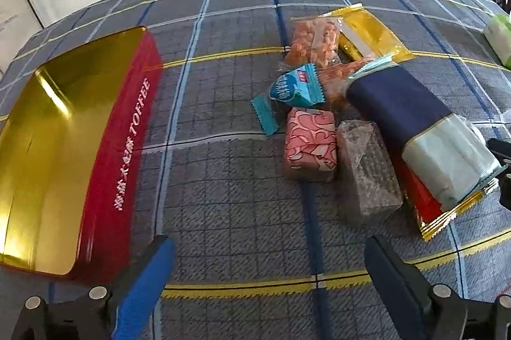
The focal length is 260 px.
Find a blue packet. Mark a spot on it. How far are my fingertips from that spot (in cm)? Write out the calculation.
Where the fingertips would meet: at (270, 234), depth: about 13.1 cm
Blue packet: at (296, 88), depth: about 17.6 cm
Ahead = object depth - fingertip depth = 17.6 - 13.1 = 4.5 cm
Right of the fingertips: about 1.8 cm
Down from the fingertips: about -8.9 cm
Straight-line distance = sqrt(ahead^2 + right^2 + down^2) = sqrt(4.5^2 + 1.8^2 + (-8.9)^2) = 10.1 cm
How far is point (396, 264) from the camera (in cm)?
8.2
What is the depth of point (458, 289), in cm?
12.7
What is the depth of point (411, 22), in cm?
28.4
